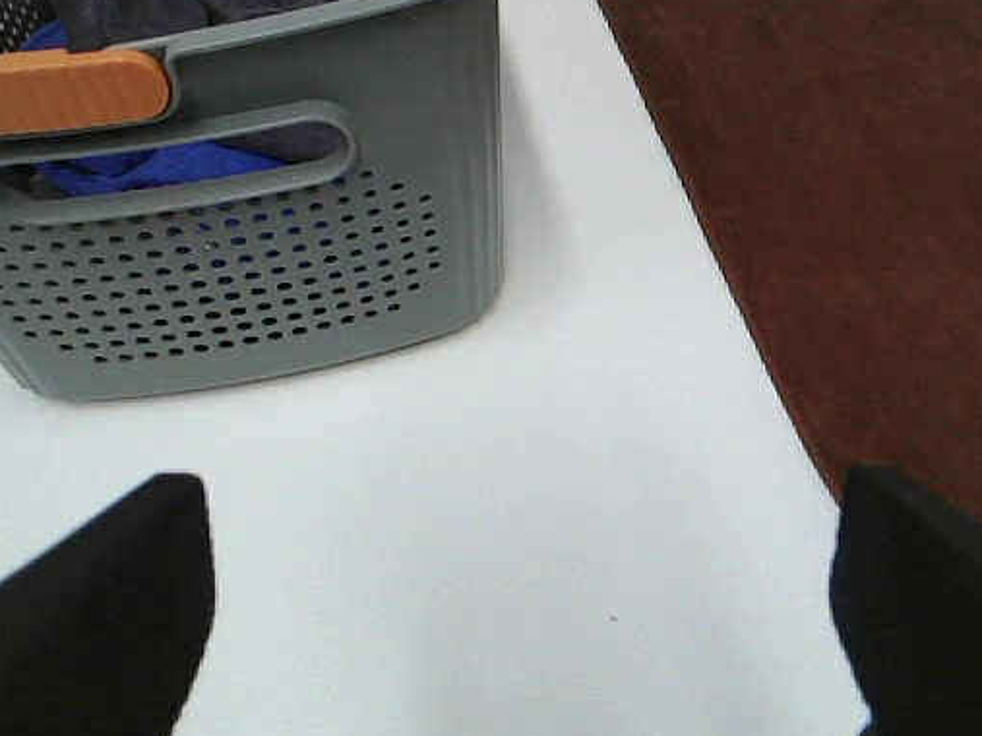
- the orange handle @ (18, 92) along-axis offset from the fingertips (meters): 0.19
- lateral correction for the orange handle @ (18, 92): left
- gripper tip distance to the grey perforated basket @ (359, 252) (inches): 11
